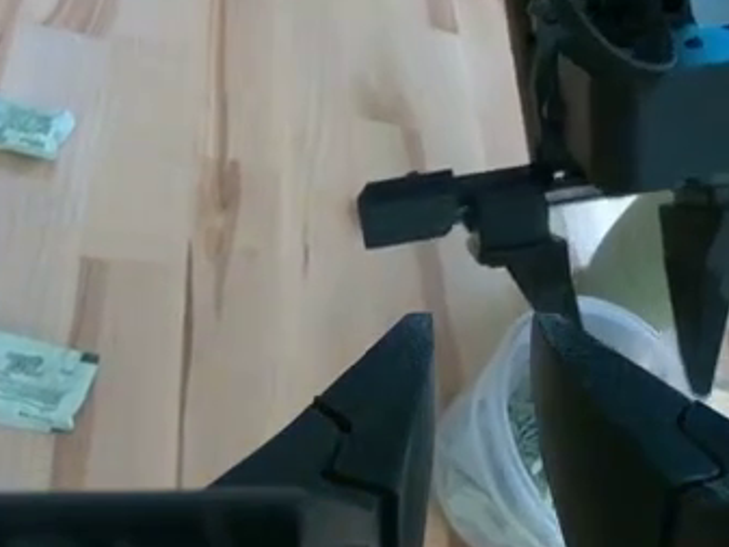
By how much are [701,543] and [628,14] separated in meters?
0.188

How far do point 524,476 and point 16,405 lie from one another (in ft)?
0.606

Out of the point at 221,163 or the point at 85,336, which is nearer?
the point at 85,336

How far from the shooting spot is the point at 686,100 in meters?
0.164

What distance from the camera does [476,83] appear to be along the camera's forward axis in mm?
469

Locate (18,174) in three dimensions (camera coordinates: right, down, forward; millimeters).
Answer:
(-149, -44, 318)

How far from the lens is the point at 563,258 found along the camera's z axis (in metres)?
0.232

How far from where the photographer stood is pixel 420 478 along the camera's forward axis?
86 millimetres

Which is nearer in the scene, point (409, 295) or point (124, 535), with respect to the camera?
point (124, 535)

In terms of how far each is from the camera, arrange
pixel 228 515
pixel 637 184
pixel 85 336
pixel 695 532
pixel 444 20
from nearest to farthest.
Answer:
pixel 228 515 → pixel 695 532 → pixel 637 184 → pixel 85 336 → pixel 444 20

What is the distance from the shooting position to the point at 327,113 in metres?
0.402

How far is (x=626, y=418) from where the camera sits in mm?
75

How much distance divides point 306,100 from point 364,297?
0.411 ft

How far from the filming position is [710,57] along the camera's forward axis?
164 millimetres

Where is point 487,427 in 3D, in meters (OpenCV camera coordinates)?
(0.045, 0.055, 0.255)

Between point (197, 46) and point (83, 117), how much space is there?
0.081 meters

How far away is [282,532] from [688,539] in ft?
0.141

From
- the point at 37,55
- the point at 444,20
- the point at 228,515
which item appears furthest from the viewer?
the point at 444,20

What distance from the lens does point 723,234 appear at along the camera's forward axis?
22.7cm

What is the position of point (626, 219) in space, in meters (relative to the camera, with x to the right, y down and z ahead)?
(0.140, -0.029, 0.365)

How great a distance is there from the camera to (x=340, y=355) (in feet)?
1.092

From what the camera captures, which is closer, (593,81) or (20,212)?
(593,81)

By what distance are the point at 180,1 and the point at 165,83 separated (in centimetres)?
6.4
